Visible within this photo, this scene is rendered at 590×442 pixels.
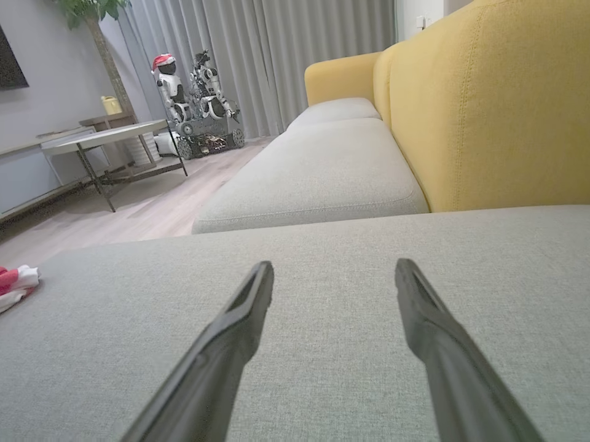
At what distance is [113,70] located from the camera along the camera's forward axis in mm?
3243

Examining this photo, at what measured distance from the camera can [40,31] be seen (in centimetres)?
283.4

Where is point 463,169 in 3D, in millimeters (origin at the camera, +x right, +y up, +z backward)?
(307, 96, -530)

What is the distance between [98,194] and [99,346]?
2810 mm

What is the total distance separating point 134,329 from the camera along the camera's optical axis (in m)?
0.330

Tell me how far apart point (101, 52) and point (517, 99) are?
378.7cm

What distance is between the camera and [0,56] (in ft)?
7.913

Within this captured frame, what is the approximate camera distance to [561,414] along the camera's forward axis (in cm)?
16.3

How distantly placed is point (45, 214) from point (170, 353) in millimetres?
2795

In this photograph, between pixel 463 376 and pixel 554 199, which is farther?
pixel 554 199

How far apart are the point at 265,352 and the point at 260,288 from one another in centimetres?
19.1

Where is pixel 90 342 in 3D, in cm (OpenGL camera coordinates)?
(-21.6, -12.9, -32.9)

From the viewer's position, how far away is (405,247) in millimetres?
366

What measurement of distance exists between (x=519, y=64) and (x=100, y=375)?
66.4cm

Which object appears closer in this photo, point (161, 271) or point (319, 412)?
point (319, 412)

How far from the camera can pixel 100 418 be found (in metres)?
0.244

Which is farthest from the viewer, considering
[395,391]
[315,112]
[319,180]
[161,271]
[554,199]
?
[315,112]

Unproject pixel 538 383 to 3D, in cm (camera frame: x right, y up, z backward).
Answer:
(17.1, -11.5, -18.3)

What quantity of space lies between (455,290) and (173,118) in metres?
3.935

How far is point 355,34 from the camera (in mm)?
3368

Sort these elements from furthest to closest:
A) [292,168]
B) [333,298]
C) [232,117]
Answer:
[232,117], [292,168], [333,298]

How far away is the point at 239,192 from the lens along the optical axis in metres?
0.787

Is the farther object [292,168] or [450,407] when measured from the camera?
[292,168]
